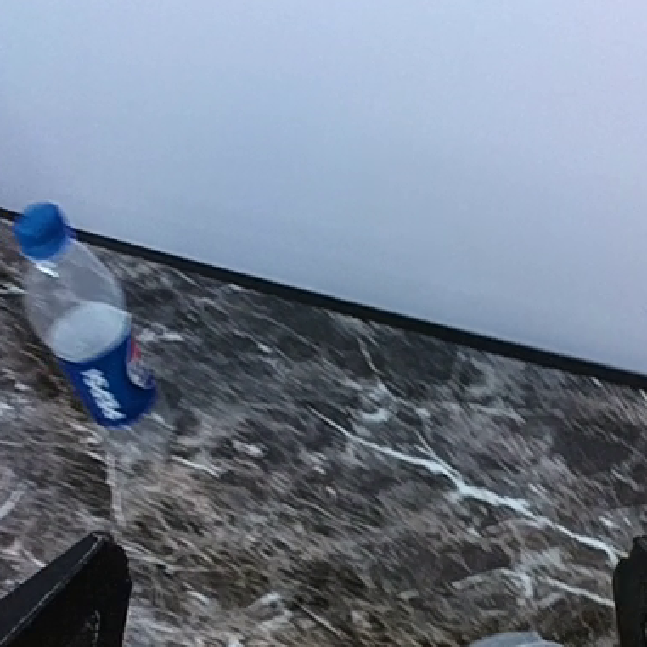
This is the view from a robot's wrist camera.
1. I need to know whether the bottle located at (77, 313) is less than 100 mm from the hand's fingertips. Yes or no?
No.
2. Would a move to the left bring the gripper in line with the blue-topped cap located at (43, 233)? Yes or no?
Yes.
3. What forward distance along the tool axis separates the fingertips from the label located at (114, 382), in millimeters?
238 mm from the fingertips.
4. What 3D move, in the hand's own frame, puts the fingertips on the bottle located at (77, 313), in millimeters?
Move the gripper 181 mm to the left, 69 mm down and 220 mm forward.
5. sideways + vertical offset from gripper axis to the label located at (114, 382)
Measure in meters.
The alignment correction needed for the label located at (114, 382) in the gripper frame is 0.18 m to the left and 0.13 m down.
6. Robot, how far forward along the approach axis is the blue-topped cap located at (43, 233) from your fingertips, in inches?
8 in forward.
